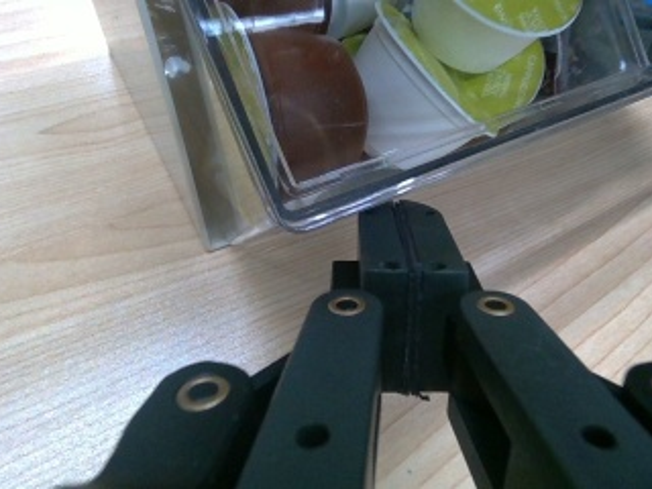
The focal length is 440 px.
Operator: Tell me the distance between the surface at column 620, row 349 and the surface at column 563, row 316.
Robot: 2.7 cm
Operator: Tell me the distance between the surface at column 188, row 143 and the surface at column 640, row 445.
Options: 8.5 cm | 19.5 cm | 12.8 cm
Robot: 12.8 cm
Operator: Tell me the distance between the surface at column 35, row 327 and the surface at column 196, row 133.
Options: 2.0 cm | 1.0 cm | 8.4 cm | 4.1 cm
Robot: 8.4 cm
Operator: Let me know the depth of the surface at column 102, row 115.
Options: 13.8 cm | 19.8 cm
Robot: 19.8 cm
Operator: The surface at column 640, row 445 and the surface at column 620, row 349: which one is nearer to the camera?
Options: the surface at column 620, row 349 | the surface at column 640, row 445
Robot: the surface at column 640, row 445
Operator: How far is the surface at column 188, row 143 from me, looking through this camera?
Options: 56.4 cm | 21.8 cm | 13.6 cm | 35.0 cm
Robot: 13.6 cm
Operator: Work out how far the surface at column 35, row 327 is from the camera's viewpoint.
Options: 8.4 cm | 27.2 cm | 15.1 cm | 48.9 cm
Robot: 15.1 cm
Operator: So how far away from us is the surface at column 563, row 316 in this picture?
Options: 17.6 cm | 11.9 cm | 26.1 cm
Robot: 17.6 cm
